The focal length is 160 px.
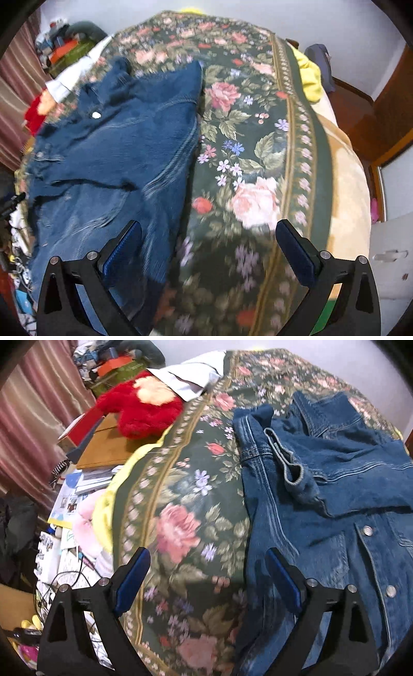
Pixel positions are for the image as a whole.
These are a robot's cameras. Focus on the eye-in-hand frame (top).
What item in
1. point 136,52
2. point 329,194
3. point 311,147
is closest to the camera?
point 329,194

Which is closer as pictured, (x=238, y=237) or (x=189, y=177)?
(x=238, y=237)

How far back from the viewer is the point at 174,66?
0.257 m

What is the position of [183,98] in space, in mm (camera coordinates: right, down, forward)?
(-29, -87, 184)

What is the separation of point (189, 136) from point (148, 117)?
0.075 m

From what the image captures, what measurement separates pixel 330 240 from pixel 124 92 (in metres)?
0.390

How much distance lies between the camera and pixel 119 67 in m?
0.254

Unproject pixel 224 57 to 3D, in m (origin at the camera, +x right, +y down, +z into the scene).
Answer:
(0.034, -0.218, 0.258)

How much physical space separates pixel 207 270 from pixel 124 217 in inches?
3.78

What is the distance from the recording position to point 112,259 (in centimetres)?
6.4

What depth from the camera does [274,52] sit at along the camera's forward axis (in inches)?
11.78

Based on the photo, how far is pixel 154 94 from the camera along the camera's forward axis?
21.3cm

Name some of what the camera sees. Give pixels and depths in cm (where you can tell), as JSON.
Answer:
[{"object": "wooden door", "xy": [388, 108]}, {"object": "jacket", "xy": [116, 154]}, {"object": "yellow cloth", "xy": [310, 74], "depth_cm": 27.1}, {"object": "bedspread", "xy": [253, 154], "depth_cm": 18.3}]

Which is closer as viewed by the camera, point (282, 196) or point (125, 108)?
point (282, 196)

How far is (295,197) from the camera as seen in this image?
14.9cm

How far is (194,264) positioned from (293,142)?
0.173m

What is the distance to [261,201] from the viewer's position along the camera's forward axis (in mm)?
158

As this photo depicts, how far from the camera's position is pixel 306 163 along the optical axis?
0.157 meters
